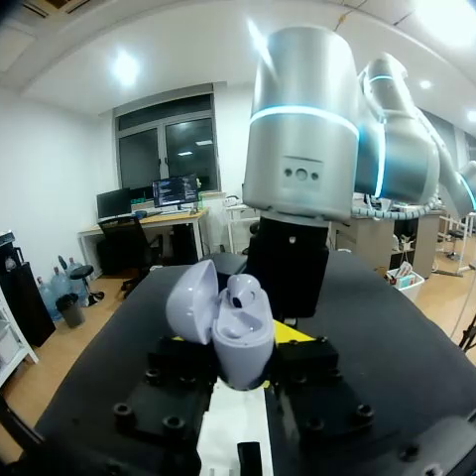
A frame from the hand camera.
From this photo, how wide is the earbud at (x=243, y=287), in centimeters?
1.6 centimeters
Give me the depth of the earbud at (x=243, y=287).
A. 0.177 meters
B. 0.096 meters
B.
